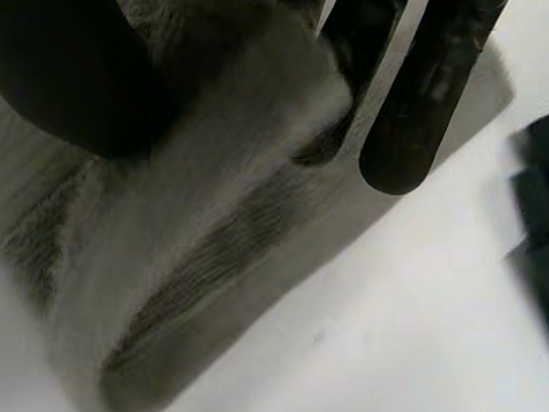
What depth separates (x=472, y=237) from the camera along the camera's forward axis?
0.885ft

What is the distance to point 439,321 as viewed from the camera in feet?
0.805

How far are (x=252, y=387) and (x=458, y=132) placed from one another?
17.2cm

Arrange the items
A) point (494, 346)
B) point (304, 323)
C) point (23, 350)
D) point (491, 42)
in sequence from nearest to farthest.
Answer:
point (23, 350), point (304, 323), point (494, 346), point (491, 42)

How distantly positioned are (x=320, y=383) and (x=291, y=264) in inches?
1.81

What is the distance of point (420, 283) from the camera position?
0.245 meters

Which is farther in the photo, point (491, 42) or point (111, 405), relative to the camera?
point (491, 42)

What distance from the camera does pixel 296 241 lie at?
0.215 m

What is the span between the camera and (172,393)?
0.586 ft

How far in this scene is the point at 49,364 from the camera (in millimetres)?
164

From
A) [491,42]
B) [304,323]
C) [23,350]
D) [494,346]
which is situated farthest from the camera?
[491,42]

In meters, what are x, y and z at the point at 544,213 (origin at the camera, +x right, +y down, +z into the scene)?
(0.137, 0.003, 0.281)

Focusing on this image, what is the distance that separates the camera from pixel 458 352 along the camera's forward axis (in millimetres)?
247

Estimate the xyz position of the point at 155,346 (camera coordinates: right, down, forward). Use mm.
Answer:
(-40, 47, 178)

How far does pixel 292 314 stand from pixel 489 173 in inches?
5.77

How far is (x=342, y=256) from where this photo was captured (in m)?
0.225

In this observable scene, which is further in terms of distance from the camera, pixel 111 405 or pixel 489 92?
pixel 489 92

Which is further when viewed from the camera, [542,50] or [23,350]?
[542,50]

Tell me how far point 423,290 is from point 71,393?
15.4 centimetres

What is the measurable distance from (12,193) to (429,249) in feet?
0.592

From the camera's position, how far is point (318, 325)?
0.212 m

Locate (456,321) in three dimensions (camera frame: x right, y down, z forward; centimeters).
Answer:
(8.2, 5.2, 25.1)

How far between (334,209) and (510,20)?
0.205 metres
